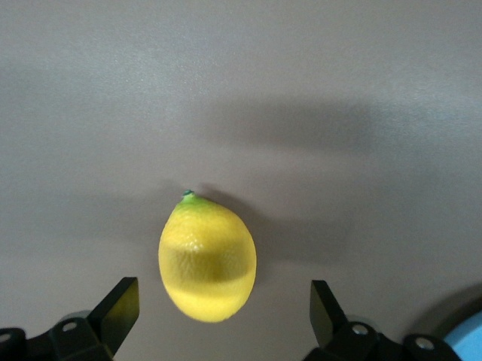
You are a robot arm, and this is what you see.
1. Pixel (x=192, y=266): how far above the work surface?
about 2 in
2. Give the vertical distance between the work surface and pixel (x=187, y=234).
about 2 in
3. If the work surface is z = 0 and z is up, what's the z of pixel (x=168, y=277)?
about 2 in
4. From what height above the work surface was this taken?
about 8 in
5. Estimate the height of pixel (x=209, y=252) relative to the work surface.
about 2 in
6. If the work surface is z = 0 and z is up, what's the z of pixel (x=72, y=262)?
about 0 in
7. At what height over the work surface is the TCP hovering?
about 3 in
